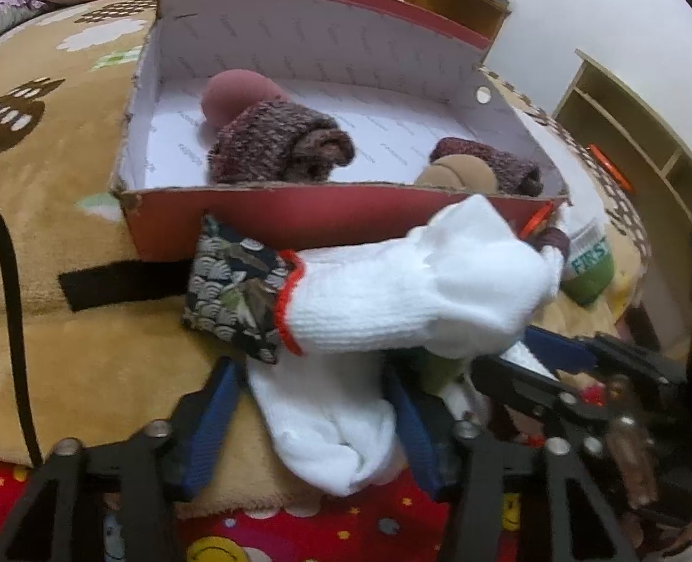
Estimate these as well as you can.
camera depth of the point at (259, 283) = 10.3cm
farther-by the point at (450, 146) vs the point at (272, 514) = 9.8cm
distance from camera to the point at (161, 242) = 11.2cm
farther item, the point at (510, 388) vs the point at (495, 241) = the point at (510, 388)
depth reading for the point at (475, 392) = 14.8cm
estimated 3D distance, the point at (475, 392) to the point at (450, 146) = 15.2cm
